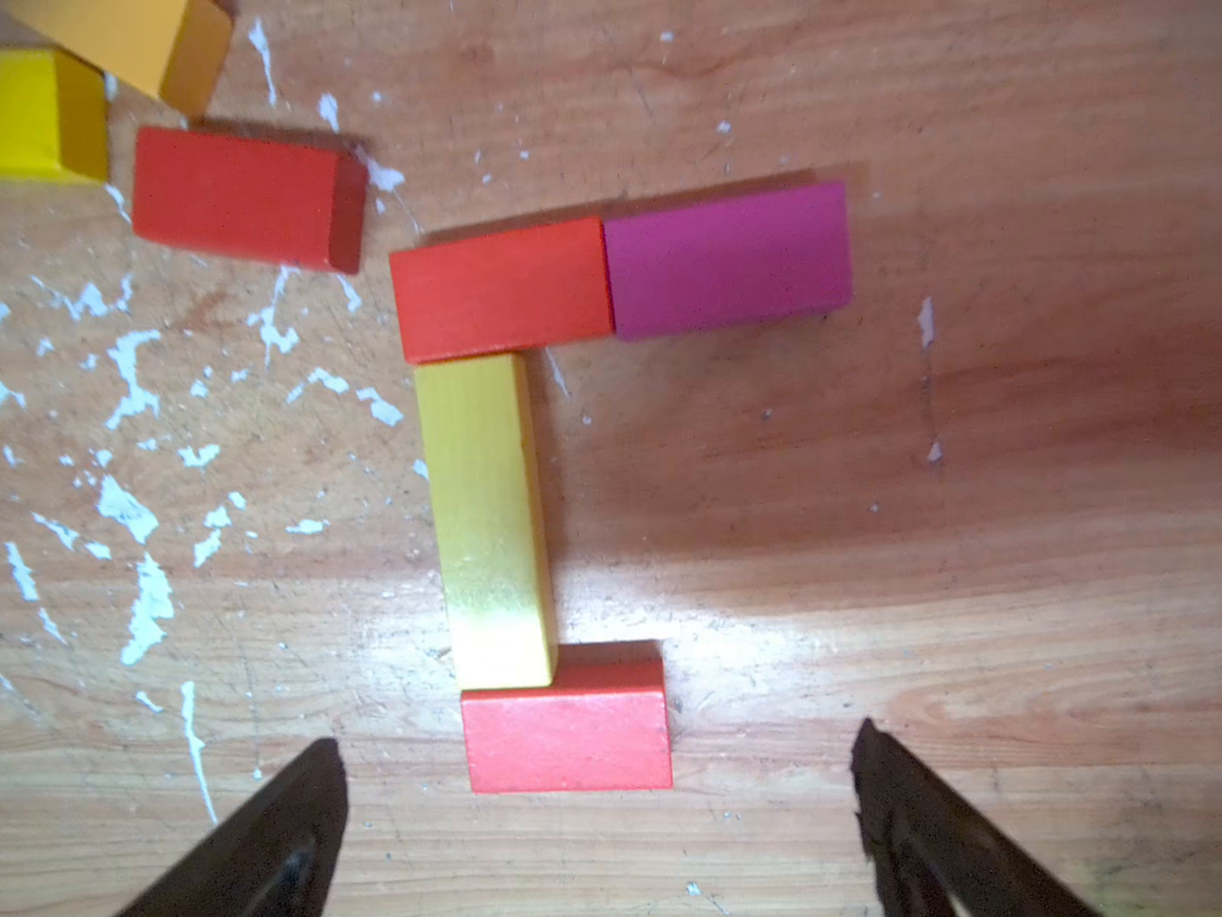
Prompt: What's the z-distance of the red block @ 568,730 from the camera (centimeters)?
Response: Roughly 15 cm from the viewpoint.

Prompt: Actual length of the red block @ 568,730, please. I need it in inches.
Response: I make the red block @ 568,730 about 2 in.

